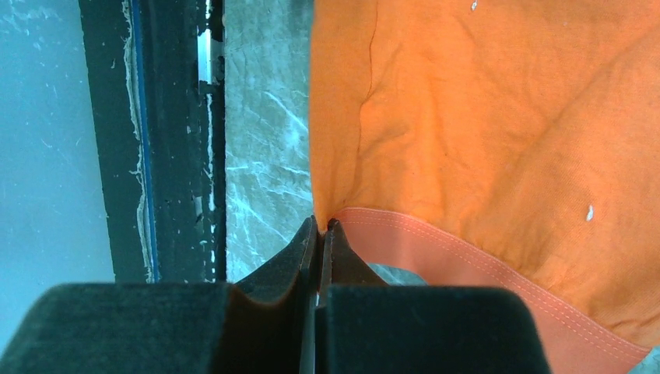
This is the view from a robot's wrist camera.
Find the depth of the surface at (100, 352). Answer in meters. I'd say 0.029 m.
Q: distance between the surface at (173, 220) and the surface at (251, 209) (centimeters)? Around 7.4 cm, point to point.
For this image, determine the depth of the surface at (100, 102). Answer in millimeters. I'd estimate 248 mm.
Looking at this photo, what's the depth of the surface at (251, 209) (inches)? 8.4 in from the camera.
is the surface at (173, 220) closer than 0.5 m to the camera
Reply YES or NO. YES
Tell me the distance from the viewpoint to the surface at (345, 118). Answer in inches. It's 6.0 in away.
